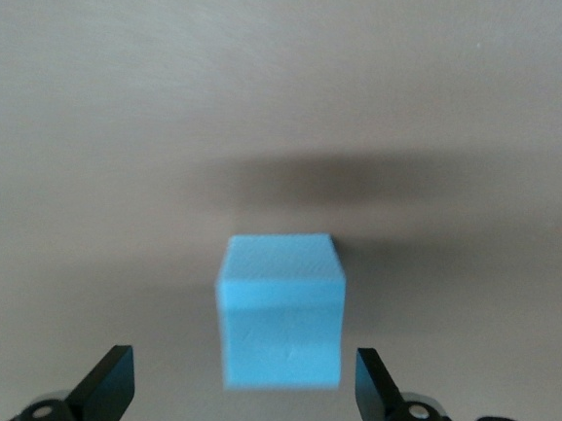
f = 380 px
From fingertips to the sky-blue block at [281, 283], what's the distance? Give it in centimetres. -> 3.6 centimetres
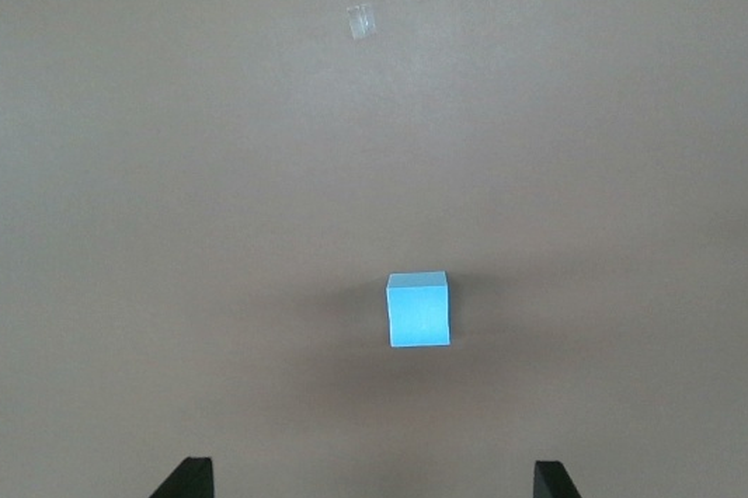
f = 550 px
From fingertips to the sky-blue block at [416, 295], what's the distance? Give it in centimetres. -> 36.3 centimetres
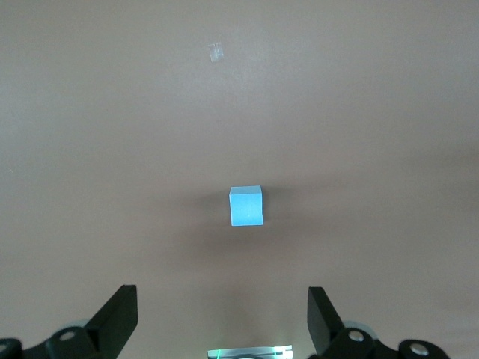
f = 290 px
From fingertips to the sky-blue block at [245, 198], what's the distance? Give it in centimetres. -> 36.3 centimetres
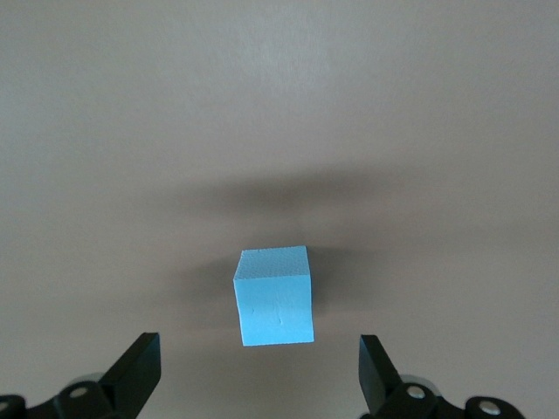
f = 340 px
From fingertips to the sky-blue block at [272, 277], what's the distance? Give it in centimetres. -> 9.0 centimetres
